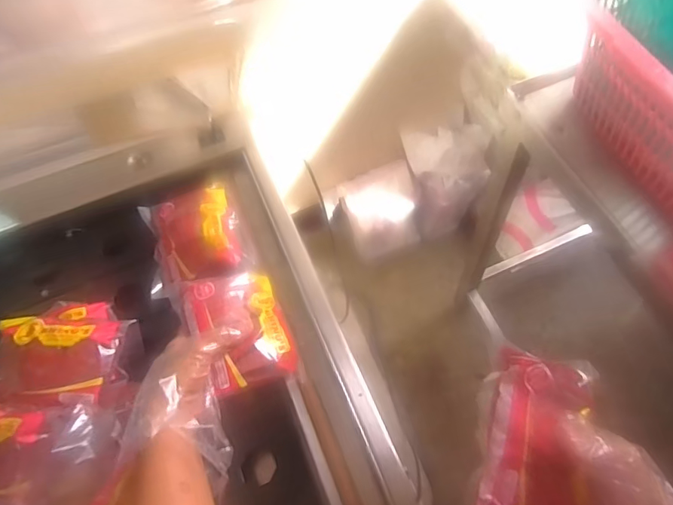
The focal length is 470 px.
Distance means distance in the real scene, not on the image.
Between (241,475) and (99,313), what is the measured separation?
256 mm

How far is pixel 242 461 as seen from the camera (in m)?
0.514

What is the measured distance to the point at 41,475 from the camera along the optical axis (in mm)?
475

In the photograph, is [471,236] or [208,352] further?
[471,236]

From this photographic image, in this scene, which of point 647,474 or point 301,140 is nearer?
point 647,474

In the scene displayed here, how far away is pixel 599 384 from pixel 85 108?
1465 millimetres

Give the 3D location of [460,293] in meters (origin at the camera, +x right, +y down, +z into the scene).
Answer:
(0.391, 0.129, 1.444)

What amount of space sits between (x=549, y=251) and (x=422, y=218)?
0.392 m

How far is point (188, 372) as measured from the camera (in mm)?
457

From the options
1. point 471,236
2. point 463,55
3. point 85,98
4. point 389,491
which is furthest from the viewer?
point 471,236

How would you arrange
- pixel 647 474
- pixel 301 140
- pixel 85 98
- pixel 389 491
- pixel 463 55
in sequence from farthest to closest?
1. pixel 301 140
2. pixel 463 55
3. pixel 85 98
4. pixel 389 491
5. pixel 647 474

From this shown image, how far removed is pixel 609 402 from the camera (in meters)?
1.361

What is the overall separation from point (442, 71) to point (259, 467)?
1046mm

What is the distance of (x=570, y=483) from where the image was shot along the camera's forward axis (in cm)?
36.0

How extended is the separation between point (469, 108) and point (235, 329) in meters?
1.030

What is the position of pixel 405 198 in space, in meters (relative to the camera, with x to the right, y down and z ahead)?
(0.210, -0.163, 1.403)

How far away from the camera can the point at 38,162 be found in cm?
65.9

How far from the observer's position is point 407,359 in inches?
57.01

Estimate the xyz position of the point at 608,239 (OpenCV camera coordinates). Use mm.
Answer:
(344, -17, 565)

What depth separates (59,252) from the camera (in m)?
0.679

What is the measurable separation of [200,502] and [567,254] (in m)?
1.251

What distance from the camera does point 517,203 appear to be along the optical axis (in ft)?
4.679

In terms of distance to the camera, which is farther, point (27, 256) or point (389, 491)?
point (27, 256)
